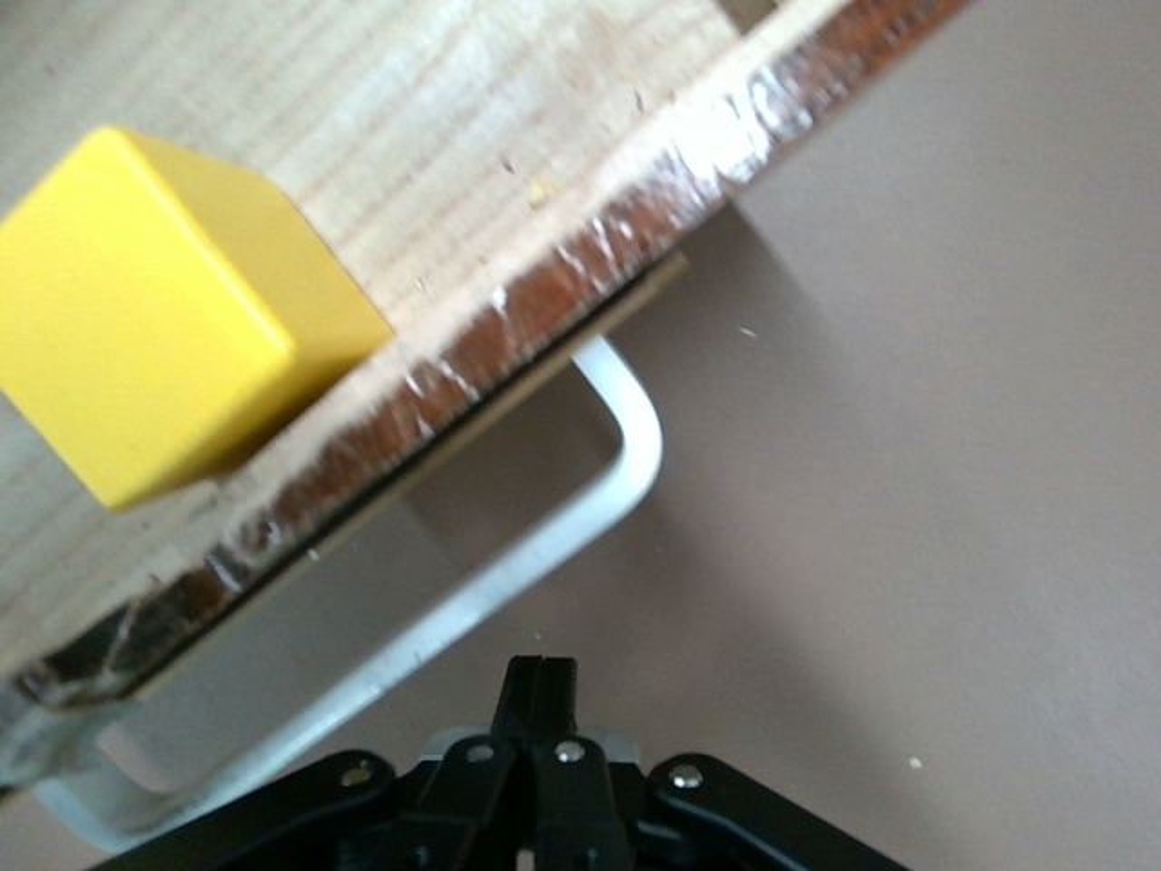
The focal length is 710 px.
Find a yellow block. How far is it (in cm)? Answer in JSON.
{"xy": [178, 313], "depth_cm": 11.9}
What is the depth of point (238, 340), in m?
0.119
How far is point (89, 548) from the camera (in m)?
0.186
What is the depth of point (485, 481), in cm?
29.0
